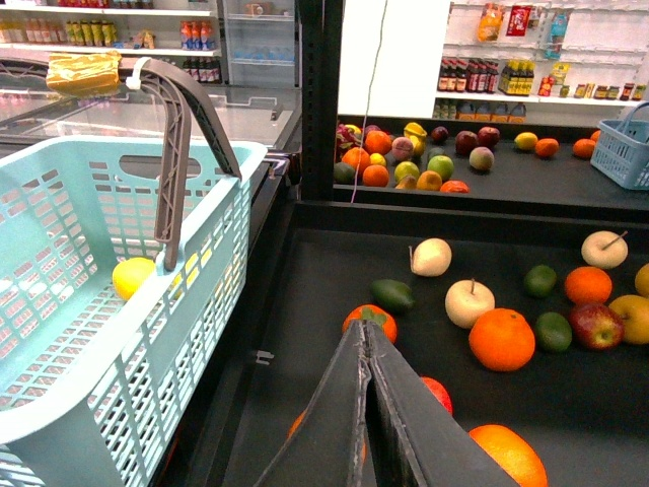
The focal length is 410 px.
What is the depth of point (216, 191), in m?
0.341
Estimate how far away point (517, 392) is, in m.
0.611
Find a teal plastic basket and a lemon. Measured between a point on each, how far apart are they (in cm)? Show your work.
Teal plastic basket: pixel (61, 194), depth ≈ 49.9 cm
Lemon: pixel (133, 277), depth ≈ 48.8 cm
Gap in the image plane ≈ 14.0 cm
Depth gap = 49.9 − 48.8 = 1.1 cm
Total distance = √(gap in the image plane² + depth gap²) = √(14.0² + 1.1²) = 14.0 cm
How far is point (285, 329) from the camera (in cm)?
70.7
